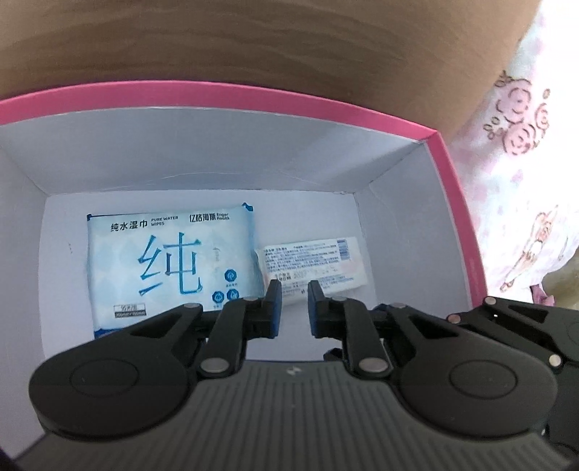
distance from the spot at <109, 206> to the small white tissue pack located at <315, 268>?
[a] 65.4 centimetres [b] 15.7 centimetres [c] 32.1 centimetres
b
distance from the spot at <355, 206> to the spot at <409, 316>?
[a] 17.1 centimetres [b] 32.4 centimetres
a
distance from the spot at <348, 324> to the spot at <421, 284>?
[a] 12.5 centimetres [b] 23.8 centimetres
a
